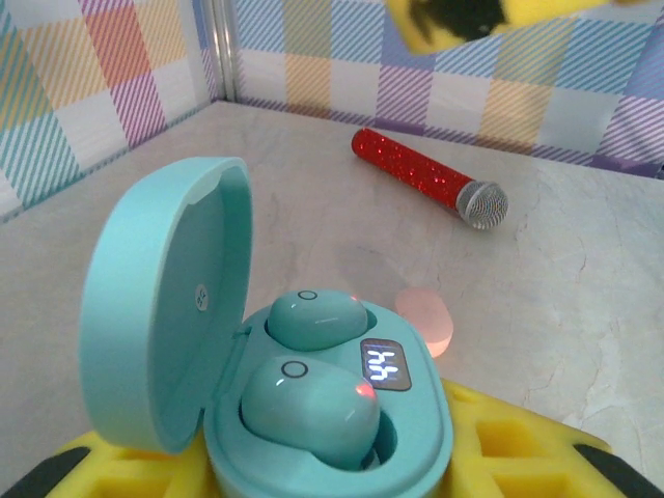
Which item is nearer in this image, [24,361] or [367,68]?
[24,361]

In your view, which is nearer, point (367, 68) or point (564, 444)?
point (564, 444)

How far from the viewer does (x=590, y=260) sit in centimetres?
40.6

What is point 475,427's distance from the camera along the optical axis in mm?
67

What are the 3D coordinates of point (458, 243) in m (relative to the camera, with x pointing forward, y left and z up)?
(0.425, -0.138, 0.007)

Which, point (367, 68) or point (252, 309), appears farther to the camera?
point (367, 68)

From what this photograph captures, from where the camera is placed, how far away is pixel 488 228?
44.5 centimetres

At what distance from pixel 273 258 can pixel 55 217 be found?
0.864 ft

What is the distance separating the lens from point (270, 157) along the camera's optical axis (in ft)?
1.873

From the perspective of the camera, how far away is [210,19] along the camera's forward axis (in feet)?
2.274

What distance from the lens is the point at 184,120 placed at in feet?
2.190

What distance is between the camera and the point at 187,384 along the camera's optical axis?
69 millimetres

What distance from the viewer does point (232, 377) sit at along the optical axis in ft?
0.228

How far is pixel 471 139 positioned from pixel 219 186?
0.675 metres

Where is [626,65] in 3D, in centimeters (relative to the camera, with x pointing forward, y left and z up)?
(54.3, -40.4, 24.8)

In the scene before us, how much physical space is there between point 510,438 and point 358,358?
0.094ft

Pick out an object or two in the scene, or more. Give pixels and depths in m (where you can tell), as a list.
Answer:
- lid (166, 301)
- red glitter microphone (425, 174): 0.477 m
- open teal charging case (431, 420): 0.062 m

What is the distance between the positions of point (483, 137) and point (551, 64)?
13.6 centimetres
